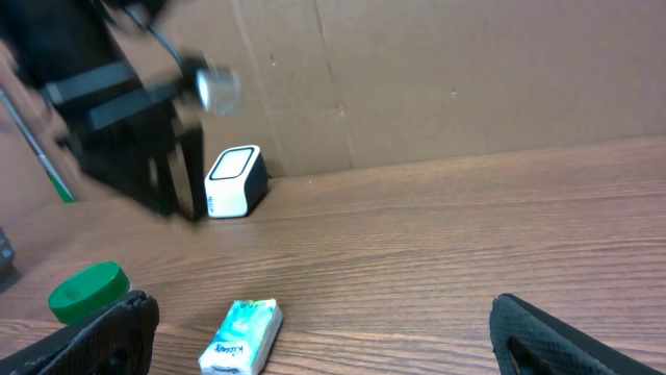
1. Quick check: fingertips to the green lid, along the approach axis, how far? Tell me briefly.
The green lid lies ahead of the gripper tips, along the gripper axis, by 187mm.
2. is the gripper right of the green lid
yes
